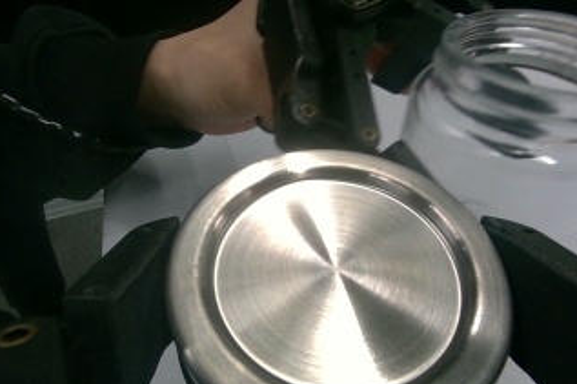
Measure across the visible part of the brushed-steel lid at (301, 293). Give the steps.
Actual size ≈ 6.2 cm
Opposite edges: (168, 293), (506, 293)
Size in the image = 506 - 168 = 338 px
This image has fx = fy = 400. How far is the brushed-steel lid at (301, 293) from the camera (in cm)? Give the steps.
Depth = focal length · actual size / size in the image = 400 · 6.2 / 338 = 7.3 cm
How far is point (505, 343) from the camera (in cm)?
6.8
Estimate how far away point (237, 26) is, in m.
0.187
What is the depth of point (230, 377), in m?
0.063
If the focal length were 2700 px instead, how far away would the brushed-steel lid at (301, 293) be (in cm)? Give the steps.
Depth = focal length · actual size / size in the image = 2700 · 6.2 / 338 = 49.5 cm
